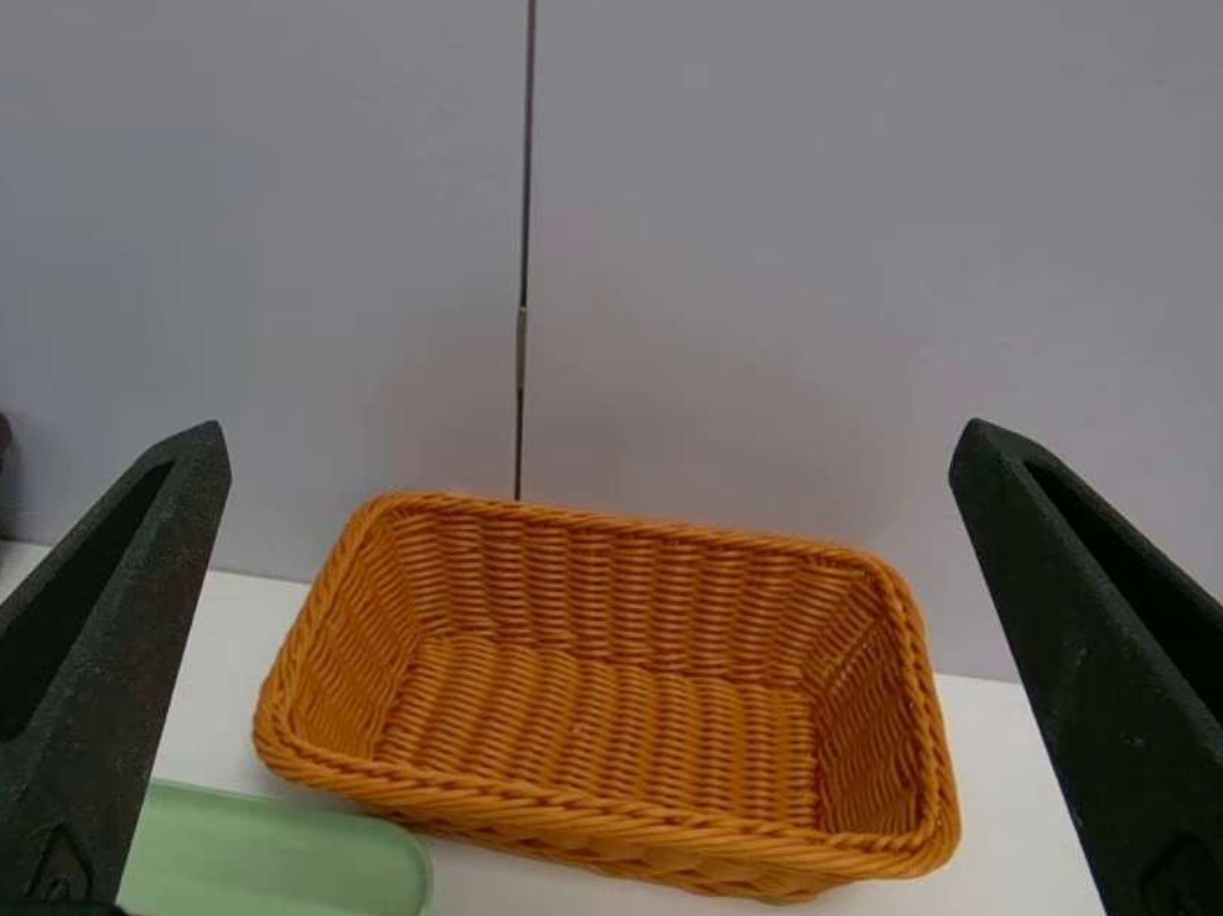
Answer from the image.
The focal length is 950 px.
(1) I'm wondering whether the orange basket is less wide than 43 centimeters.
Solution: Yes
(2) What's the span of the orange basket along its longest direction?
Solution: 30.1 centimeters
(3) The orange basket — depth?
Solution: 53.2 centimeters
